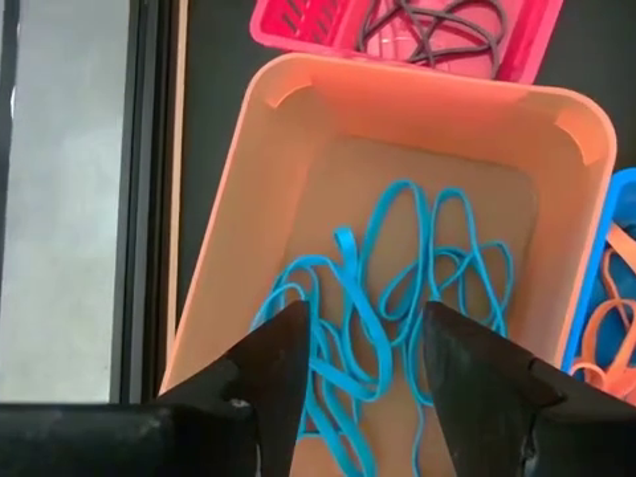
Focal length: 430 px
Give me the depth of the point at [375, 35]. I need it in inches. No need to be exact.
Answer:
9 in
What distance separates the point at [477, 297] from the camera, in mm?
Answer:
187 mm
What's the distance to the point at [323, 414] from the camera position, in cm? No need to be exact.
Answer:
20 cm
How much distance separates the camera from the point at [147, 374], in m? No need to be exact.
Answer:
0.23 m
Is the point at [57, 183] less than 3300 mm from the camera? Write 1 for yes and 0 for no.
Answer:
1
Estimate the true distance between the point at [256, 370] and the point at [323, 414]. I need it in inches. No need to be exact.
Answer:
6 in
